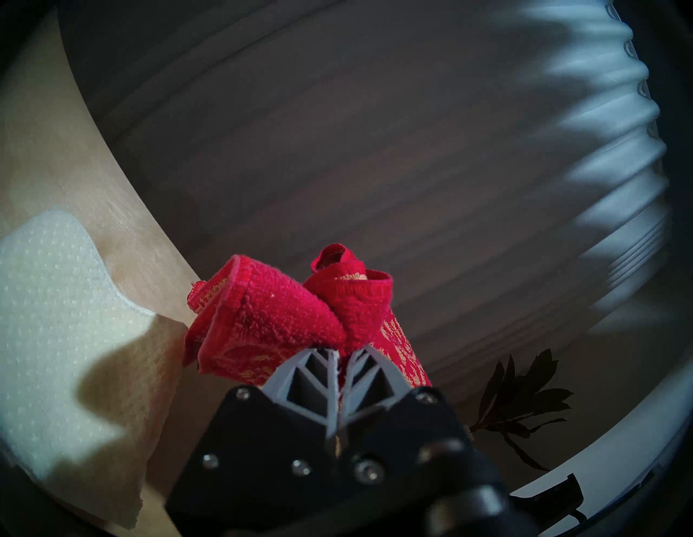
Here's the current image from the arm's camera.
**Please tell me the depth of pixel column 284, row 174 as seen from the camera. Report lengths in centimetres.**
82.9 centimetres

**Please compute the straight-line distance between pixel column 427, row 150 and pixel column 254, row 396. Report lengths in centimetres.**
93.4 centimetres

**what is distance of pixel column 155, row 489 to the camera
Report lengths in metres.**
0.168 metres

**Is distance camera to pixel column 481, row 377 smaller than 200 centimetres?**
yes

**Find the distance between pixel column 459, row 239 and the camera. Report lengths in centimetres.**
97.6 centimetres

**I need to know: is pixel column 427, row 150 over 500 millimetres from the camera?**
yes

